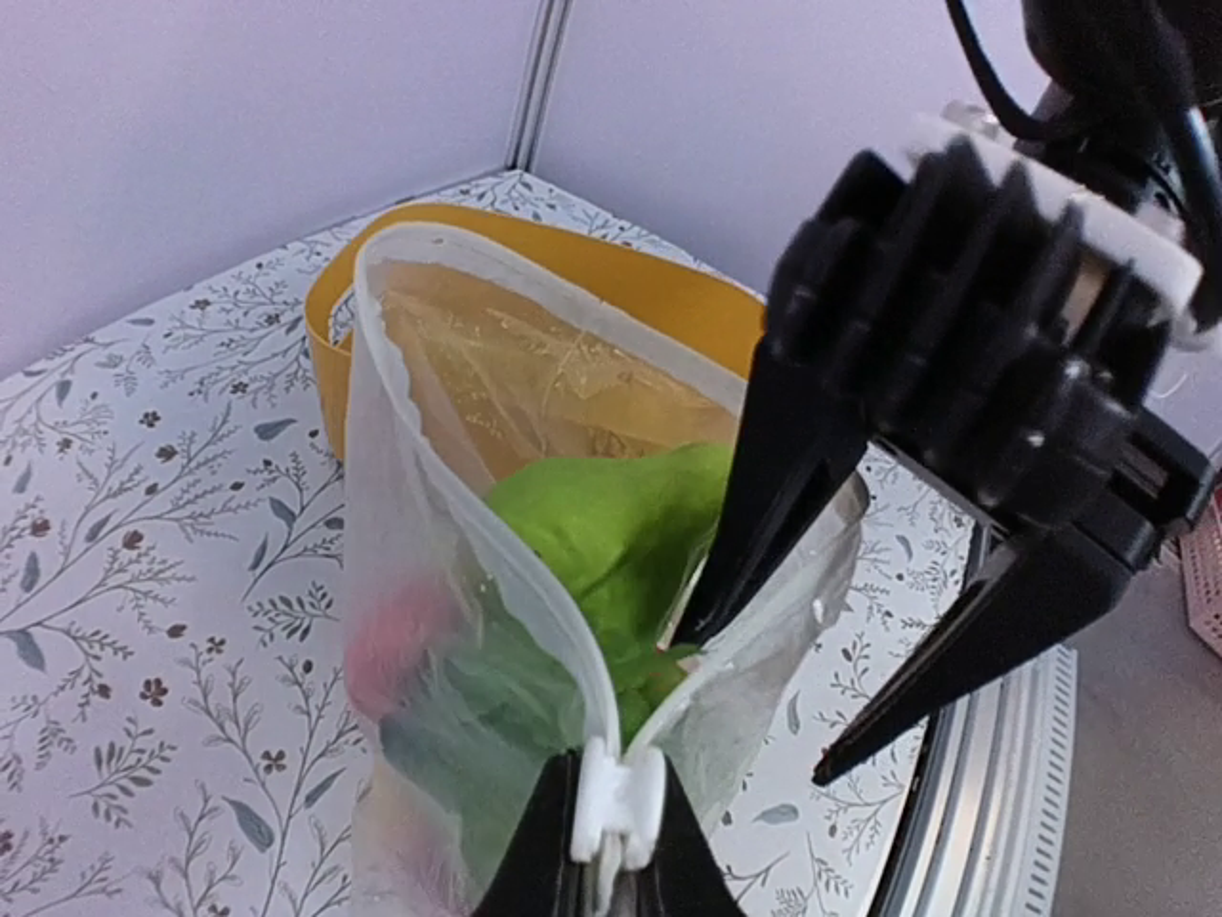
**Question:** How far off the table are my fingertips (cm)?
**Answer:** 23.8cm

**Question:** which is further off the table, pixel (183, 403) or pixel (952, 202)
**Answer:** Pixel (952, 202)

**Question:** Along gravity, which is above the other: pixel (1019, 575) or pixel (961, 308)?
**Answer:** Pixel (961, 308)

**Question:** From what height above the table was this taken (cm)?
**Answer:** 33.8cm

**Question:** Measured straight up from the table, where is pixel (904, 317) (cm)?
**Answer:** 31.9cm

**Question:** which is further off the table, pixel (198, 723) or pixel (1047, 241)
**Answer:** Pixel (1047, 241)

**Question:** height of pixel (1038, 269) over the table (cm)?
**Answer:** 32.7cm

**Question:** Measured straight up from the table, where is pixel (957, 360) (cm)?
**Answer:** 31.9cm

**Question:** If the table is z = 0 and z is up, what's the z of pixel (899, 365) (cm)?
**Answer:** 31.6cm

